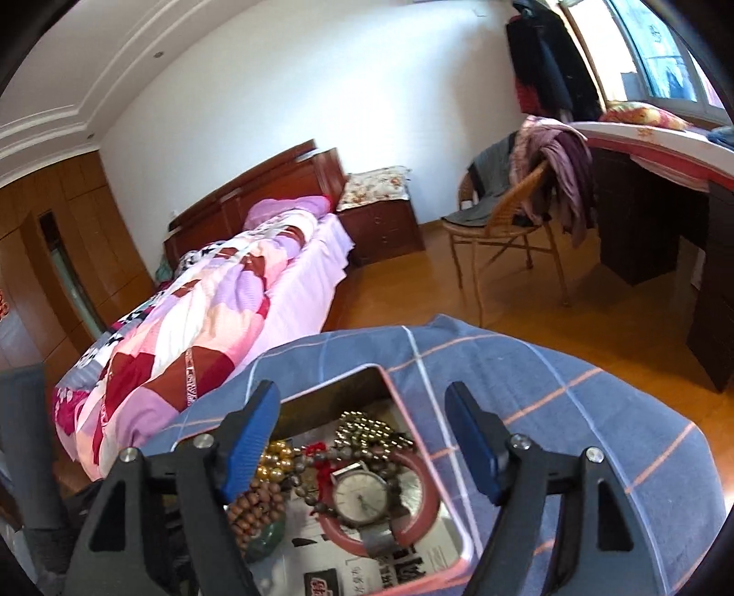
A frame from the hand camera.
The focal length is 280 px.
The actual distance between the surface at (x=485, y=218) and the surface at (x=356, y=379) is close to 1.02m.
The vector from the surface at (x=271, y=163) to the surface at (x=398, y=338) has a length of 2.25m.
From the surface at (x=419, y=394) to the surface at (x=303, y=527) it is 0.13m.
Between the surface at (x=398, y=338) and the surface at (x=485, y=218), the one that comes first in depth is the surface at (x=398, y=338).
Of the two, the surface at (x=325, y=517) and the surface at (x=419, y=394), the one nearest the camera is the surface at (x=325, y=517).
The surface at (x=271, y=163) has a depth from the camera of 1.99m.
